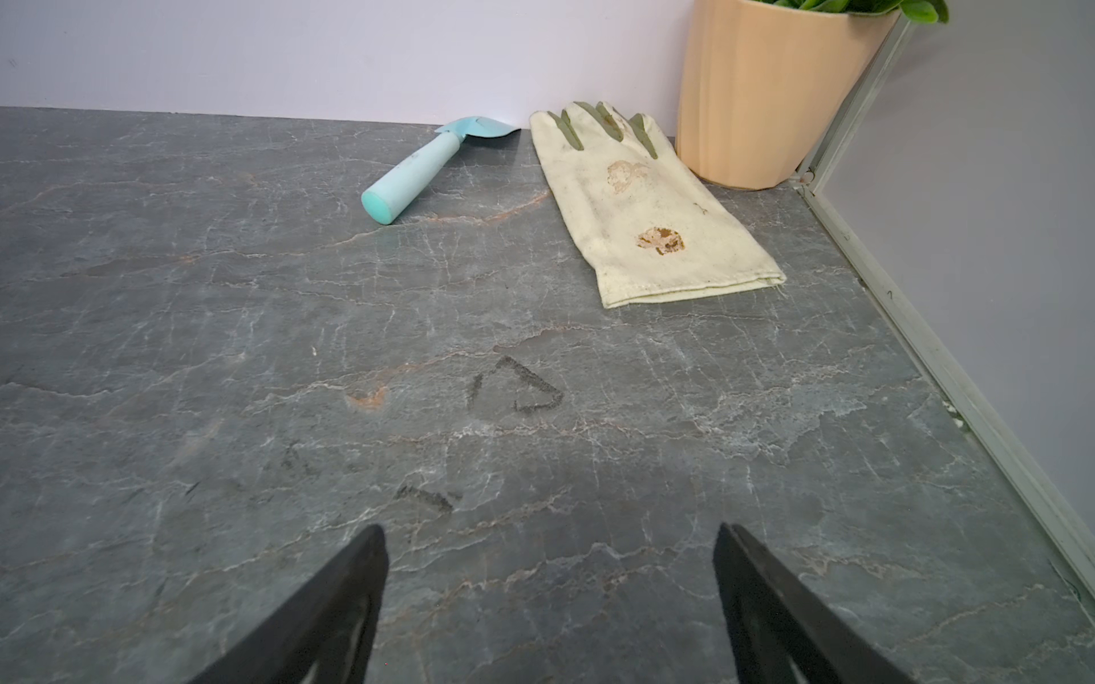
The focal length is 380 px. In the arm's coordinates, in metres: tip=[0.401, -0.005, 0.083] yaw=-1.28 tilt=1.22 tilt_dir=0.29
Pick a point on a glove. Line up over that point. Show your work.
Glove: at (667, 248)
Spot straight below the gripper: (550, 608)
Error right in the image: about 0.081 m
Error up in the image: about 0.200 m
Image right, in the arm's axes = (cos(yaw), sin(yaw)) = (cos(-1.28), sin(-1.28)) = (0.287, -0.958)
Image up, in the arm's axes = (-sin(yaw), cos(yaw)) = (0.958, 0.287)
Move = error right * image right + error up * image up = 0.081 * (0.287, -0.958) + 0.200 * (0.958, 0.287) = (0.215, -0.020) m
New position = tip + move = (0.401, -0.005) + (0.215, -0.020) = (0.616, -0.025) m
Length of the move = sqrt(0.215^2 + (-0.020)^2) = 0.216 m
Lined up before moving (within 0.02 m)? 0.216 >= 0.02, so no
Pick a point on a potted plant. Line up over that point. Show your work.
Potted plant: at (777, 58)
Spot straight below the gripper: (550, 608)
Error right in the image: about 0.145 m
Error up in the image: about 0.270 m
Image right, in the arm's axes = (cos(yaw), sin(yaw)) = (cos(-1.28), sin(-1.28)) = (0.287, -0.958)
Image up, in the arm's axes = (-sin(yaw), cos(yaw)) = (0.958, 0.287)
Move = error right * image right + error up * image up = 0.145 * (0.287, -0.958) + 0.270 * (0.958, 0.287) = (0.300, -0.061) m
New position = tip + move = (0.401, -0.005) + (0.300, -0.061) = (0.701, -0.066) m
Length of the move = sqrt(0.300^2 + (-0.061)^2) = 0.306 m
Lined up before moving (within 0.02 m)? 0.306 >= 0.02, so no
